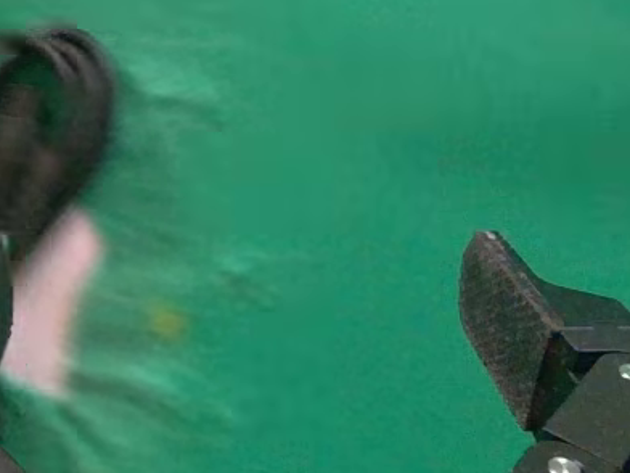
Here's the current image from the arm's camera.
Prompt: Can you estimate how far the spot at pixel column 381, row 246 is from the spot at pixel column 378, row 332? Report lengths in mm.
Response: 32

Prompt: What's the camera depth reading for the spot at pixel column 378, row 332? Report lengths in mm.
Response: 270

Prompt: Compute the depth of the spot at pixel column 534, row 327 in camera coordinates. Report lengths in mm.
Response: 131

